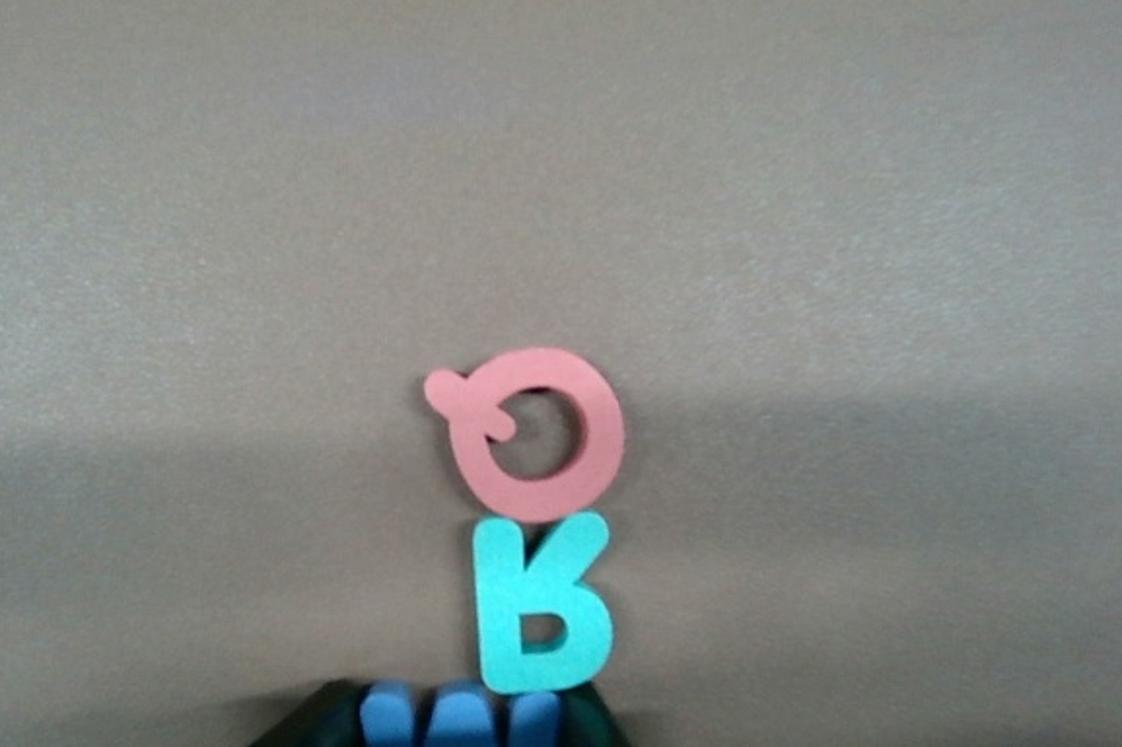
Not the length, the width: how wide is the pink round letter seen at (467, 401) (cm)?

3.2 cm

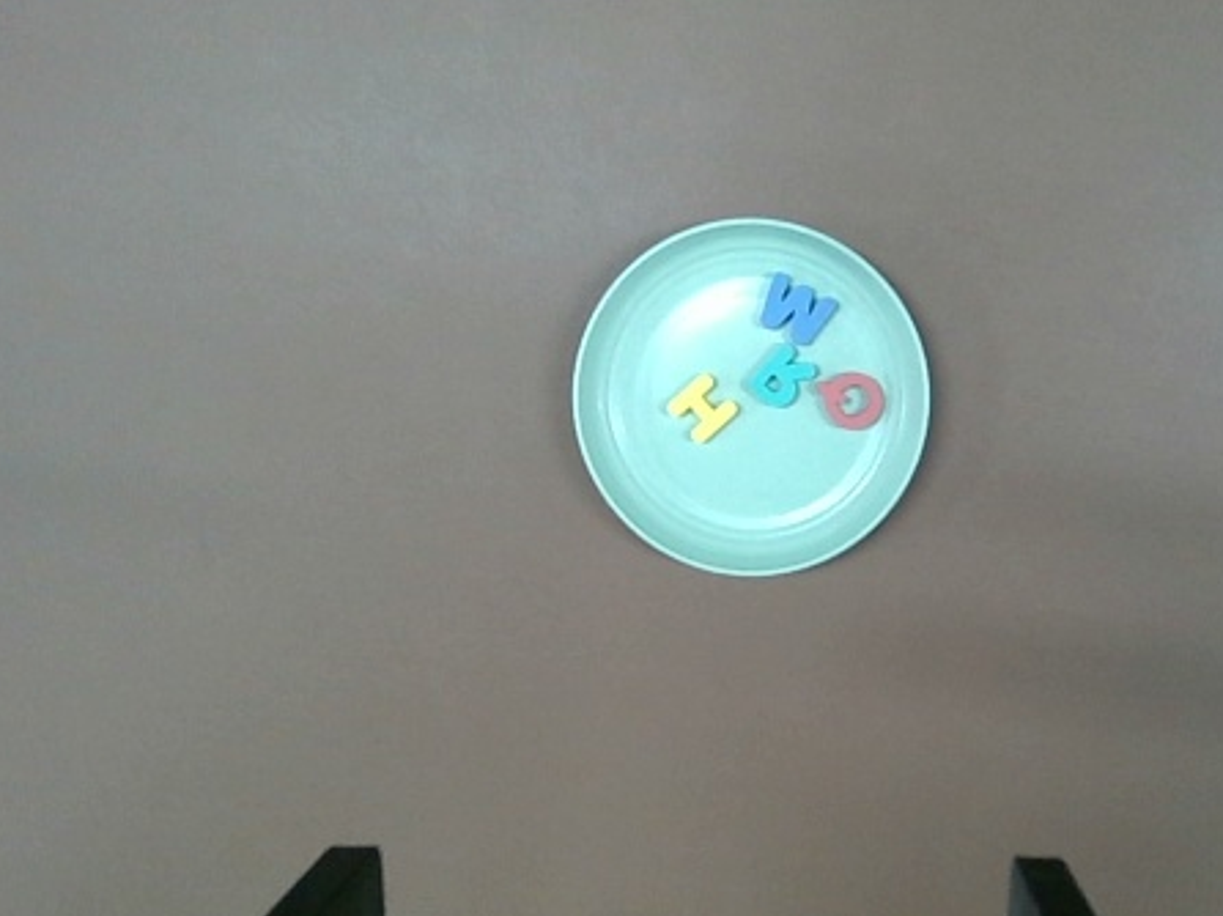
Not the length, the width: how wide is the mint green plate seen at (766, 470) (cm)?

19.9 cm

